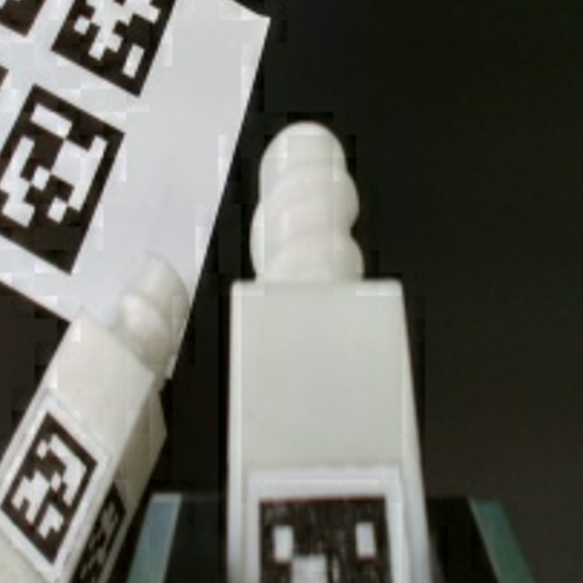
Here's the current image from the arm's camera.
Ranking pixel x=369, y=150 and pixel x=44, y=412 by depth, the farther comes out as pixel x=369, y=150.
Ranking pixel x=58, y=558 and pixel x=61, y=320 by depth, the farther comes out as pixel x=61, y=320.
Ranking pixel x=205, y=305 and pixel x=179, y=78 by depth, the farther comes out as pixel x=179, y=78.
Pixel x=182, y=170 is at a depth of 21.2 centimeters.
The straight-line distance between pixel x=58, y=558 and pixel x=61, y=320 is 6.8 centimeters.
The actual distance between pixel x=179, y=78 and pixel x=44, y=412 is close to 12.0 centimeters.
